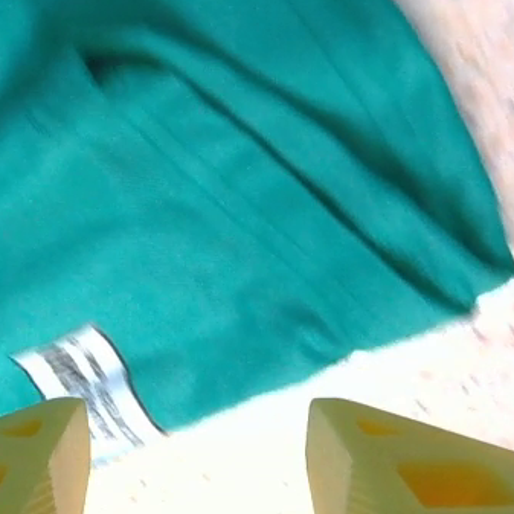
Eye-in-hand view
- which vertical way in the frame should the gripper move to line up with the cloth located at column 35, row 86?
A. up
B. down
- A
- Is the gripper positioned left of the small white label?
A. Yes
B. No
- B
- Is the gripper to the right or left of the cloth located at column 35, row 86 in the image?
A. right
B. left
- A
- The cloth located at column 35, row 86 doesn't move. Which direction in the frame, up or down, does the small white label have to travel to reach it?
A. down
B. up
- B
